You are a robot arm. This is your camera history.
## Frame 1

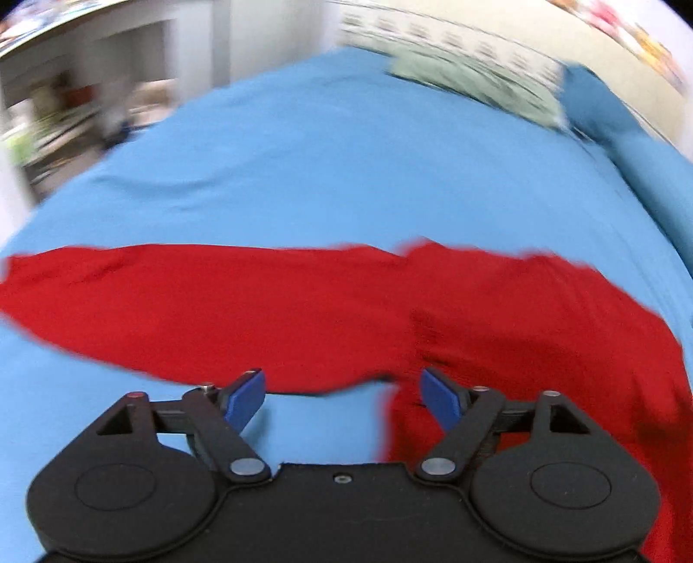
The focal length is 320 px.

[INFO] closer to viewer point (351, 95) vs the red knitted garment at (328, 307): The red knitted garment at (328, 307)
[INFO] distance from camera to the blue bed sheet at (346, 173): 390 millimeters
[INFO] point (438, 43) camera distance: 1026 millimeters
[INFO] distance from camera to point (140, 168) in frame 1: 338 millimeters
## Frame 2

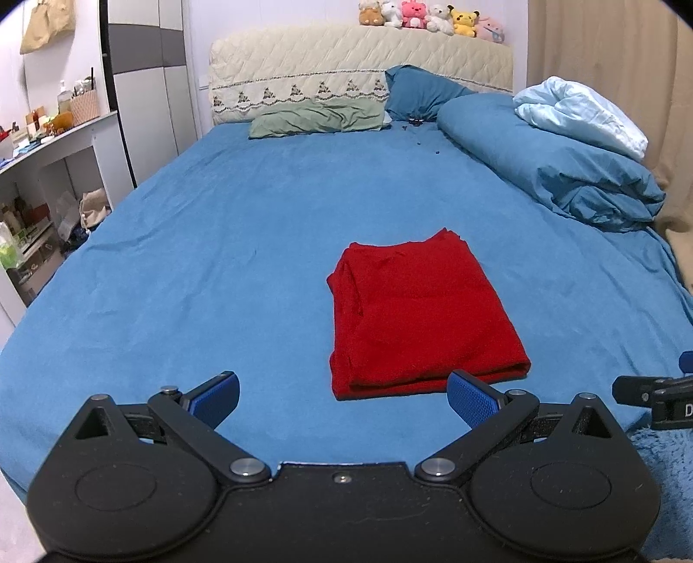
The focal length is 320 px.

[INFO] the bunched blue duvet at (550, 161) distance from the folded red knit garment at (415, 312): 598 millimeters
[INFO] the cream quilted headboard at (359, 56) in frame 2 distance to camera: 1396 millimeters
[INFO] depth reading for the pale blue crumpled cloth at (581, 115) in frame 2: 564 millimeters
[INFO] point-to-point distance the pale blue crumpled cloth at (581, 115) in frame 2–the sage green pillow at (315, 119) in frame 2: 1087 millimeters
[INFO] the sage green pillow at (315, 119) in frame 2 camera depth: 1279 millimeters
